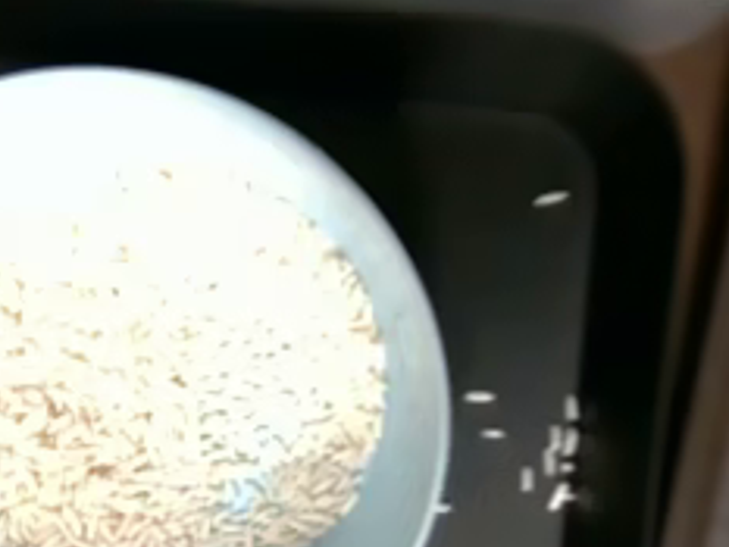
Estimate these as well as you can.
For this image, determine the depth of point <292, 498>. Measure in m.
0.221 m

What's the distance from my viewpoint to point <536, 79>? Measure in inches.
8.6 in

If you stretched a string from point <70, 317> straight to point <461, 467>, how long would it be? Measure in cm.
8.9 cm

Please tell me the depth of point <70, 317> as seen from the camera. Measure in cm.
21.6 cm

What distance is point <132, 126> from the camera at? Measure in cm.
20.7 cm

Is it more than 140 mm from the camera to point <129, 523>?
yes

